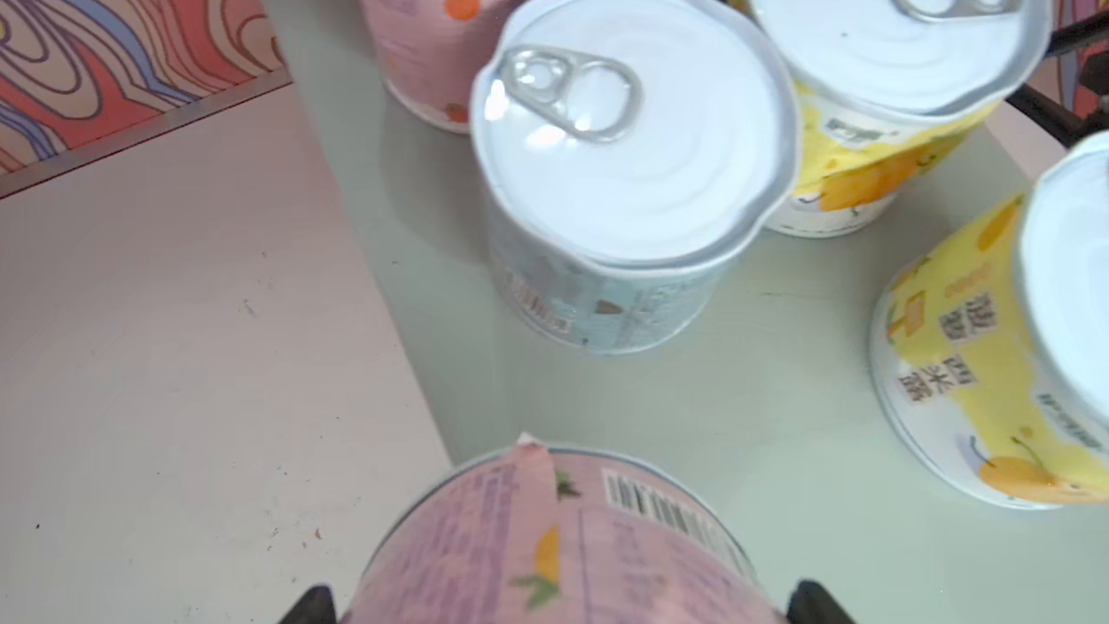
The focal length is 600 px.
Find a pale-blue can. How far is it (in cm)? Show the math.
Location: (619, 170)
Edges: (492, 60), (744, 251)
Size in the image = sqrt((744 - 492)^2 + (251 - 60)^2) = 316 px
Actual size: about 7.1 cm
Distance = focal length * actual size / size in the image = 600 * 7.1 / 316 = 13.5 cm
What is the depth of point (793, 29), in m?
0.147
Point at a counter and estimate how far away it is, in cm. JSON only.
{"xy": [783, 409], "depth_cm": 17.6}
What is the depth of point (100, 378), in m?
0.527
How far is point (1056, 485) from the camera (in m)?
0.139
